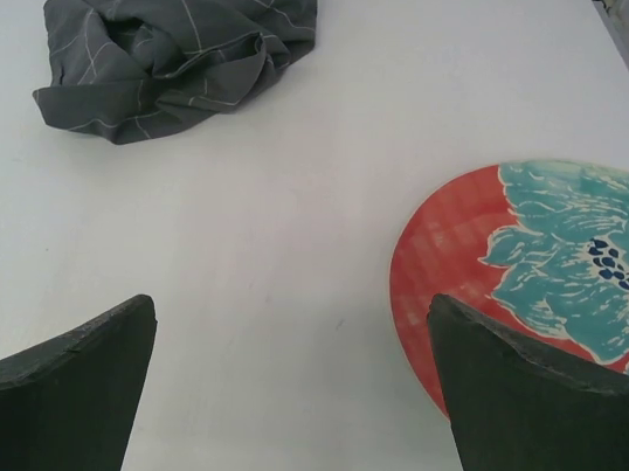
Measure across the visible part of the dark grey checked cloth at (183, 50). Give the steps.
Actual size ≈ 24.3 cm
Opposite edges: (52, 77), (315, 25)
Size in pixels = √((315 - 52)² + (77 - 25)²) = 268 px
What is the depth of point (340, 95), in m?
0.391
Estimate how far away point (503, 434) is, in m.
0.097
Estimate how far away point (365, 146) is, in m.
0.352
